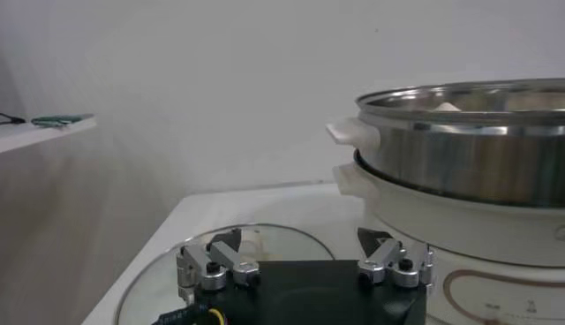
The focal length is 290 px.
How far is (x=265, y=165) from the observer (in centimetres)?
68.9

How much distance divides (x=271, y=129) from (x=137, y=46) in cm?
33.6

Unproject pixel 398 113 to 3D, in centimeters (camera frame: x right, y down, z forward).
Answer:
(10.2, -4.7, 26.1)

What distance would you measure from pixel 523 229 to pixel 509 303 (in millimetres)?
69

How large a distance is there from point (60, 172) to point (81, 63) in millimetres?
274

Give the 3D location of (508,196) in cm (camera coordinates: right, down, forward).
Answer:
(17.0, 2.4, 21.9)

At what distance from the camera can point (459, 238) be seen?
9.91 inches

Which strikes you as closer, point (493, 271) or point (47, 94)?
point (493, 271)

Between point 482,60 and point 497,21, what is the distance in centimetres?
7.6

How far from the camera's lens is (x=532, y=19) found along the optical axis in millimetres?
584

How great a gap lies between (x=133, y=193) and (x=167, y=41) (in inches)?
14.66

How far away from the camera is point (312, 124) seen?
0.657 meters

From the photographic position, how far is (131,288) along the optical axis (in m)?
0.394

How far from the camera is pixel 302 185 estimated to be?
0.690m

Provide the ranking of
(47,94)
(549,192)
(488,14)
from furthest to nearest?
1. (47,94)
2. (488,14)
3. (549,192)

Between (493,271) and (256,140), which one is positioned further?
(256,140)

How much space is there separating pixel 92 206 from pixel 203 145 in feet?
1.112

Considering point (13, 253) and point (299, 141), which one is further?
point (13, 253)

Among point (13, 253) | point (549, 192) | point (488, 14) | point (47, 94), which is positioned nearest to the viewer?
point (549, 192)

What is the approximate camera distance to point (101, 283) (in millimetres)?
800

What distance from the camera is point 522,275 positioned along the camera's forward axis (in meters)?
0.236

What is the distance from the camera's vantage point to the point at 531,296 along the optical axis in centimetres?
23.5

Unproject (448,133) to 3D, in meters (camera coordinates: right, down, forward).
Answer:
(0.130, -0.025, 0.229)
